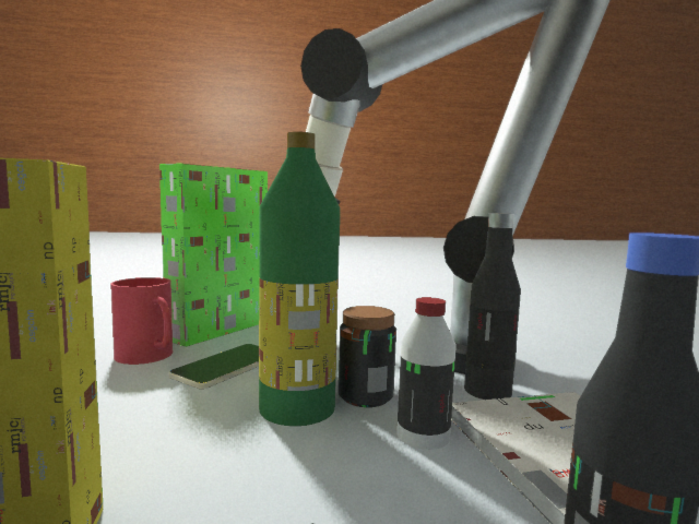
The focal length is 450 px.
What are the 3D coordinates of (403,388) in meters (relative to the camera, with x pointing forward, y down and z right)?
(0.452, 0.127, 0.054)

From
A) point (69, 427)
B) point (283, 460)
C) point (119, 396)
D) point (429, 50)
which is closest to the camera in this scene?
point (69, 427)

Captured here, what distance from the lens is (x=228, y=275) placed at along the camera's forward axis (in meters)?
0.78

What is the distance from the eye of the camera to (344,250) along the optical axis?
2112 millimetres

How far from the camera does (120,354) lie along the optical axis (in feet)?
2.11

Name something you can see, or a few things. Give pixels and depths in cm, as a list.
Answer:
- phone [217,367]: 61.9 cm
- bottle [298,290]: 46.2 cm
- mug [141,320]: 63.5 cm
- box [211,248]: 74.3 cm

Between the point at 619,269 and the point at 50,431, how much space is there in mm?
1946

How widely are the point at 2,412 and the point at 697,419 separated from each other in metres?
0.37

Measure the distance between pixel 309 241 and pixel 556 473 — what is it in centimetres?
30.4

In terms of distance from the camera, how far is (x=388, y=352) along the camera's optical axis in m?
0.52

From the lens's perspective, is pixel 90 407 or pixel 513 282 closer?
pixel 90 407

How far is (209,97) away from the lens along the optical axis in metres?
2.66

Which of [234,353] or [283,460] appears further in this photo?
[234,353]

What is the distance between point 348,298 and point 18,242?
0.87m

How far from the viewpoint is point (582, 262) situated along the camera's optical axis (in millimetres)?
1936

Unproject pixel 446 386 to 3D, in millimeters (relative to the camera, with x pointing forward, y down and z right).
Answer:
(441, 123, 95)

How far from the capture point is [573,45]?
0.57m

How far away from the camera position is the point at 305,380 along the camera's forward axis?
477 mm
